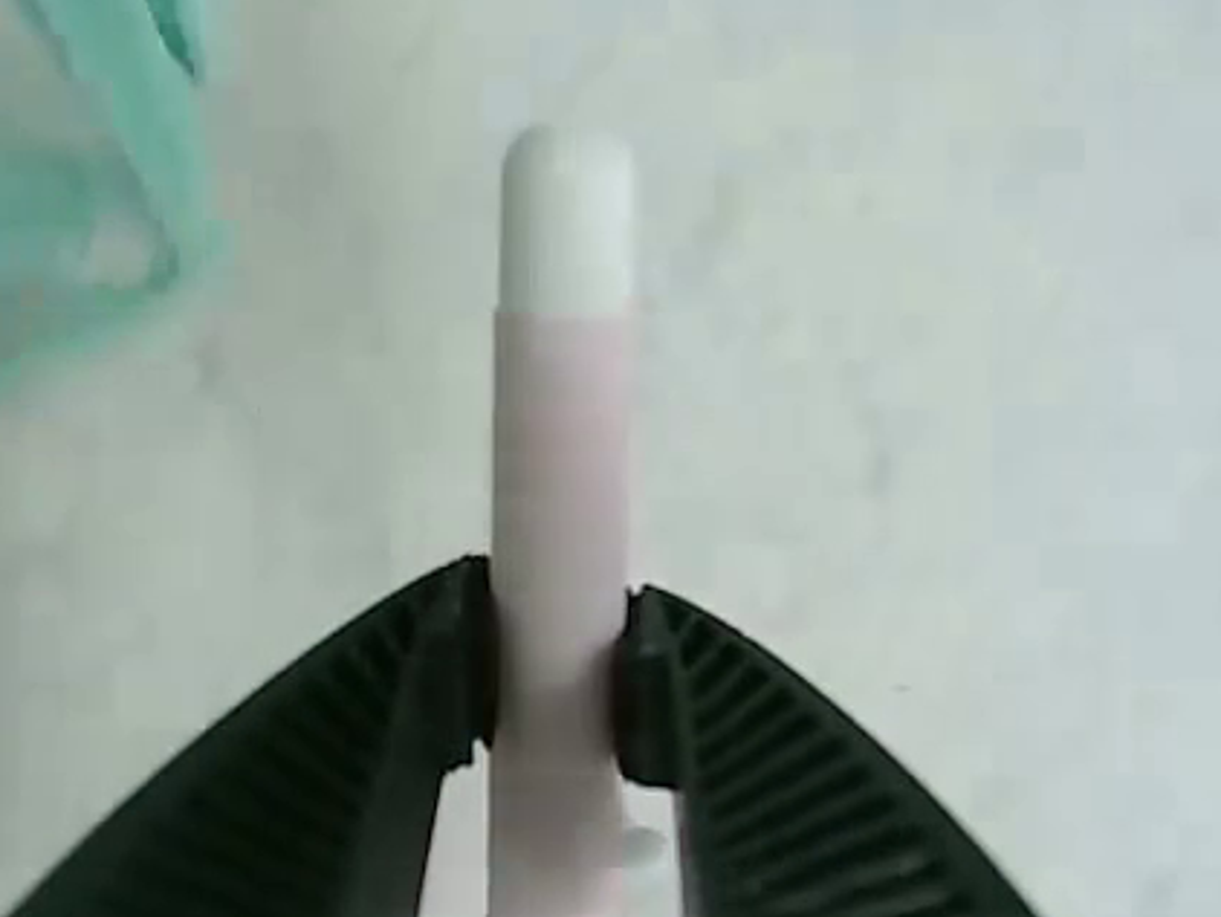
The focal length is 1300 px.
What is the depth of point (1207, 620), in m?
0.240
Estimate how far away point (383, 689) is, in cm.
11.5
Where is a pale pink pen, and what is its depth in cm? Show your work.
Position in the image: (568, 380)
Endpoints: (495, 613), (625, 614)
Span in pixels = sqrt((625 - 495)^2 + (614 - 613)^2) = 130 px
Real span ≈ 1.3 cm
Distance from the camera = focal length * real span / span in pixels = 1300 * 1.3 / 130 = 13.0 cm
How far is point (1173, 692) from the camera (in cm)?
23.8
